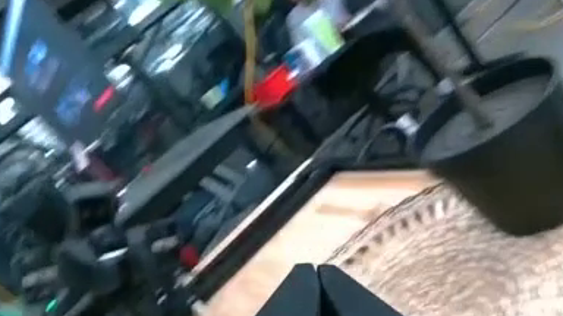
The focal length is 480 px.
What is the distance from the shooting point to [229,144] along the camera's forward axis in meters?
1.120

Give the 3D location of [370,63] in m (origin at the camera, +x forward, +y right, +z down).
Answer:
(3.285, 0.601, -0.634)

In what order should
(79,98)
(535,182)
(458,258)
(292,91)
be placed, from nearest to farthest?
(535,182) → (458,258) → (79,98) → (292,91)

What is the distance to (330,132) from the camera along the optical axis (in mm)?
3970

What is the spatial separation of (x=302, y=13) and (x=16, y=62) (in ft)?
5.949

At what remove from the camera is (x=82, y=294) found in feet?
1.604

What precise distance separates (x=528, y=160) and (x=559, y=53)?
292.2 centimetres

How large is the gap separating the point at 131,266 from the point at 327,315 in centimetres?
49.2

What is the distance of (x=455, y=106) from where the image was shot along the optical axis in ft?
1.382

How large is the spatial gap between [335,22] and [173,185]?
201.5 centimetres

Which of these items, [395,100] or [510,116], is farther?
[395,100]

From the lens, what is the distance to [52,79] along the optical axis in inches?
48.16

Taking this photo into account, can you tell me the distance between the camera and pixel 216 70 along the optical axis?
157.27 inches

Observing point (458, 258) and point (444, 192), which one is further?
point (444, 192)

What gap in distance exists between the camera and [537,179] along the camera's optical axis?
0.331m

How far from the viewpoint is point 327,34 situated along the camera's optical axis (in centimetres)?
263.5

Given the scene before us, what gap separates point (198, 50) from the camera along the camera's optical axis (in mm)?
3943

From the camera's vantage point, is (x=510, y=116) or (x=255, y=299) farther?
(x=255, y=299)

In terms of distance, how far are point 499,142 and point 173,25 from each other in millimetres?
3845

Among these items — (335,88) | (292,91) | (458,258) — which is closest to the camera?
(458,258)

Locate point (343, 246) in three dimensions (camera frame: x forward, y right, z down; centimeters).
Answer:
(54.1, 7.2, 10.3)

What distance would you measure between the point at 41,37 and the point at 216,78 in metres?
2.889

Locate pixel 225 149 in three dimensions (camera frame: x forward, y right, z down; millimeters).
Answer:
(1115, -132, -17)
